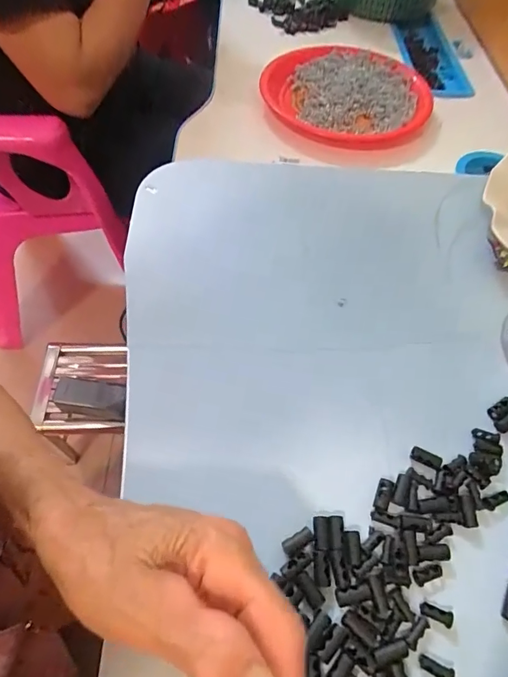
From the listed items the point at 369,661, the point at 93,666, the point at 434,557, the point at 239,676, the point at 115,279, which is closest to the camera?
the point at 239,676

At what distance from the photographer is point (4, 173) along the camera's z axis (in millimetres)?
711

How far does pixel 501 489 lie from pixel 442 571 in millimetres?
65

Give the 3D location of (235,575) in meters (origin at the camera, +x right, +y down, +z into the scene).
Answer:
(-0.007, 0.093, 0.166)

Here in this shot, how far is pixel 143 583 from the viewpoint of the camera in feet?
0.517

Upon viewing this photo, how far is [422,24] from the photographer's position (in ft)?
2.226

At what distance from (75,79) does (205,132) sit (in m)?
0.235

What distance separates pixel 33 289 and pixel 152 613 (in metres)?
1.269

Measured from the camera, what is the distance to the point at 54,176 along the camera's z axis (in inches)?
27.81

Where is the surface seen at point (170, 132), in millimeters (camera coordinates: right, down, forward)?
(-161, -397, 819)

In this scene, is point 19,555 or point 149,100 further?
point 149,100

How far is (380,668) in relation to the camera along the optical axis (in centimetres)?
21.4

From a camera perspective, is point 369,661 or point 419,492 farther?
point 419,492

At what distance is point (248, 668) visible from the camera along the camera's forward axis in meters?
0.149

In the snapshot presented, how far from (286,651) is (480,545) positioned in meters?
0.153

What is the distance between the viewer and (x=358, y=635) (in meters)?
0.222

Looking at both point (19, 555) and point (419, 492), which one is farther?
point (19, 555)

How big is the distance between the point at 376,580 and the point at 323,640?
0.042 metres

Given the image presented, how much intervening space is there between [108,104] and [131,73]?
3.48 inches

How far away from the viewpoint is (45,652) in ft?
1.018

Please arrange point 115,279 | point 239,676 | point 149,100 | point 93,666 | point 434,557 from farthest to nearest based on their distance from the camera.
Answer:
1. point 115,279
2. point 149,100
3. point 93,666
4. point 434,557
5. point 239,676

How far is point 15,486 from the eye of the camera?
8.65 inches

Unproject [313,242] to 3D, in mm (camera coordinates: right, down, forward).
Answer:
(62, -100, 443)
